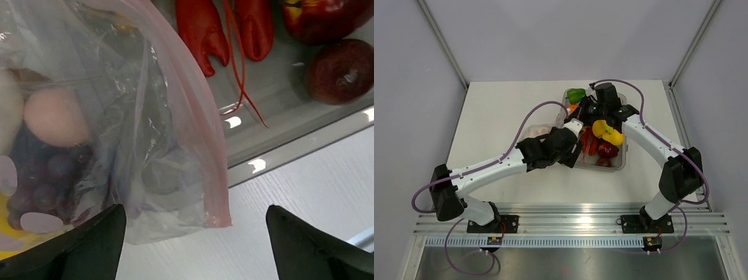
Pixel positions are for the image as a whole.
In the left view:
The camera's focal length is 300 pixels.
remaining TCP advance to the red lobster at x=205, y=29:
8 in
